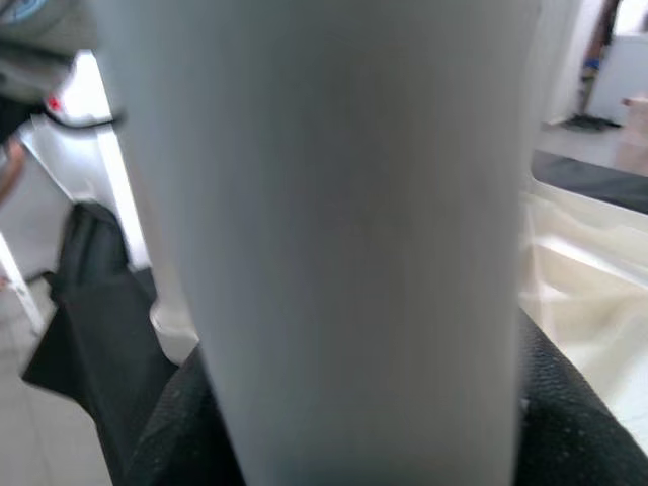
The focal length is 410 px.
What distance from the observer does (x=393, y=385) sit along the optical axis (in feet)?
0.207

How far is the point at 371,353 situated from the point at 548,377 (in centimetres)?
3.3

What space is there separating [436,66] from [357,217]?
22 mm

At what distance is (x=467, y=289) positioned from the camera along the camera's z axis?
62 mm

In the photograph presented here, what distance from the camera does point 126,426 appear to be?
0.295 meters

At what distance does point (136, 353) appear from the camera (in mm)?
357

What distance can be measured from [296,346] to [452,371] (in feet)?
0.081

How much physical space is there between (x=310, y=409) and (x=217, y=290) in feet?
0.079

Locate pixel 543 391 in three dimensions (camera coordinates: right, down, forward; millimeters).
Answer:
(36, 25, 68)

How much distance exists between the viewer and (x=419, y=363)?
0.063 m

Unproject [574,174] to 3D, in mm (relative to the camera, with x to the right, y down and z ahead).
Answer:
(439, -111, 718)

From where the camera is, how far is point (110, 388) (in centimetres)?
32.4

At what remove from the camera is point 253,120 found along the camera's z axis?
54 mm

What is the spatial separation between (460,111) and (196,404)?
6.1 centimetres

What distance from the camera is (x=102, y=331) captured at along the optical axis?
1.255 feet

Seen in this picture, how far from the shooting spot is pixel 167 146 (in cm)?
6.2

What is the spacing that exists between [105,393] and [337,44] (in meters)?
0.353

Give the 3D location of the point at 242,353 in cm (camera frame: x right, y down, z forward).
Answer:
(-1.3, 1.9, 6.6)
